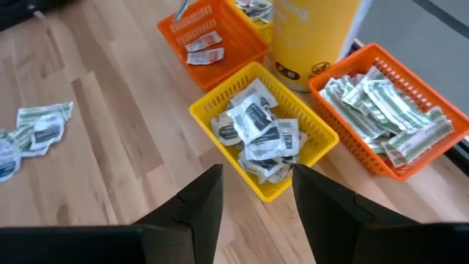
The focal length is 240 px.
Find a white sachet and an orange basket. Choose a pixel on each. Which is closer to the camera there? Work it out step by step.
White sachet: at (210, 39), depth ≈ 41.0 cm
Orange basket: at (371, 55), depth ≈ 31.6 cm
Depths: 31.6 < 41.0
Answer: orange basket
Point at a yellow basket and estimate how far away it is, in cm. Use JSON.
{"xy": [206, 109], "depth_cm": 31.9}
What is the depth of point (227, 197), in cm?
31.1
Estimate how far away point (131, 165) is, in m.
0.343
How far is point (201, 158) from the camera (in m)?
0.336
